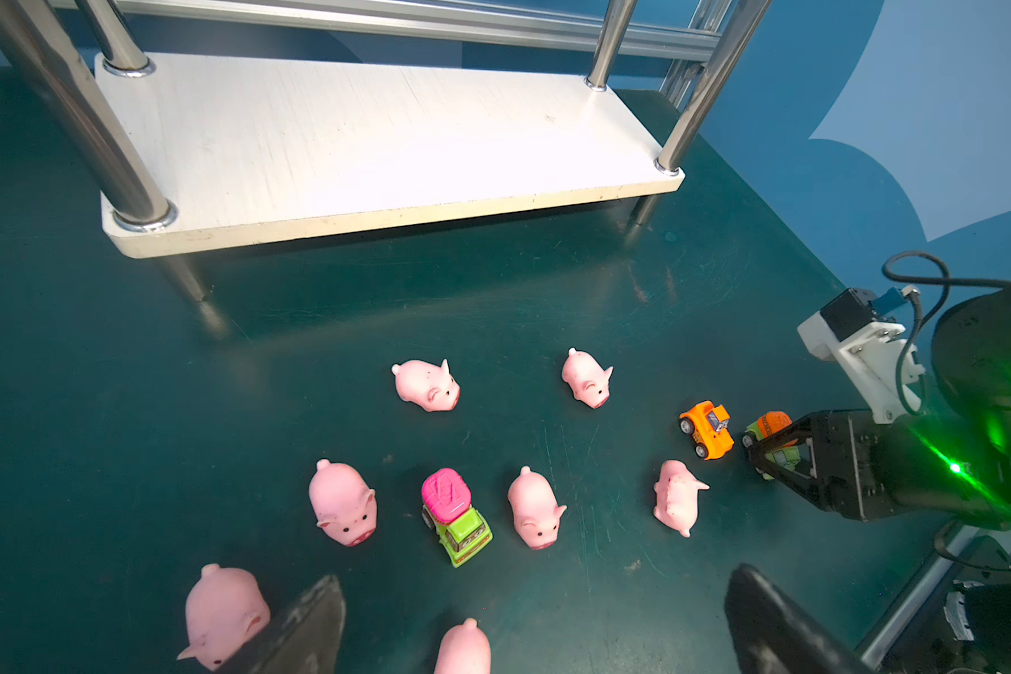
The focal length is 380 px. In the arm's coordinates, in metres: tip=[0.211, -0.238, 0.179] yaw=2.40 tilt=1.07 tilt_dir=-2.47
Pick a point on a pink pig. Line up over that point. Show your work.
Pink pig: pixel (341, 497)
Spot straight below the gripper: (451, 620)
Gap right in the image: about -0.073 m
Gap up in the image: about 0.056 m
Image right, in the arm's axes = (cos(yaw), sin(yaw)) = (cos(2.40), sin(2.40)) = (-0.737, 0.675)
Image up, in the arm's axes = (-sin(yaw), cos(yaw)) = (-0.675, -0.737)
Move = gap right * image right + gap up * image up = -0.073 * (-0.737, 0.675) + 0.056 * (-0.675, -0.737) = (0.016, -0.091) m
Target = tip + move = (0.211, -0.238) + (0.016, -0.091) = (0.227, -0.329) m
Distance to move = sqrt(0.016^2 + (-0.091)^2) = 0.092 m
Lined up already (within 0.02 m)? 0.092 >= 0.02, so no
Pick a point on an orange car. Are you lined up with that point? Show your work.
Orange car: pixel (705, 422)
Spot straight below the gripper: (451, 620)
Gap right in the image: about 0.197 m
Gap up in the image: about 0.133 m
Image right, in the arm's axes = (cos(yaw), sin(yaw)) = (cos(2.40), sin(2.40)) = (-0.737, 0.675)
Image up, in the arm's axes = (-sin(yaw), cos(yaw)) = (-0.675, -0.737)
Move = gap right * image right + gap up * image up = 0.197 * (-0.737, 0.675) + 0.133 * (-0.675, -0.737) = (-0.235, 0.035) m
Target = tip + move = (0.211, -0.238) + (-0.235, 0.035) = (-0.024, -0.203) m
Distance to move = sqrt((-0.235)^2 + 0.035^2) = 0.238 m
Lined up (within 0.02 m)? 0.238 >= 0.02, so no
